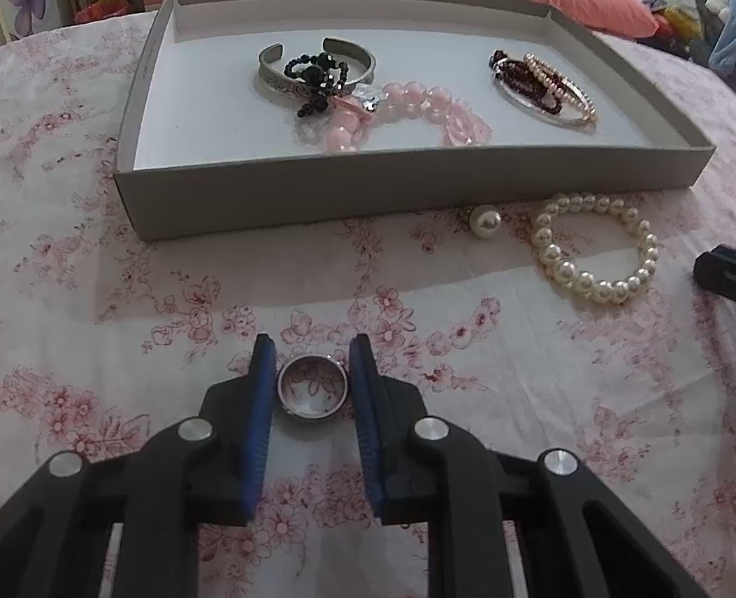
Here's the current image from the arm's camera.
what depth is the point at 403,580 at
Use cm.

10.0 cm

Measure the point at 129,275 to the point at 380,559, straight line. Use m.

0.124 m

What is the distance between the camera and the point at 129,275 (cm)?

13.7 cm

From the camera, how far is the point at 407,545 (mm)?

106 mm

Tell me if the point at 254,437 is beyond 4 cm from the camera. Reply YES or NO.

YES

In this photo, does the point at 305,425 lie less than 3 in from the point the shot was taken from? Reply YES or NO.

NO

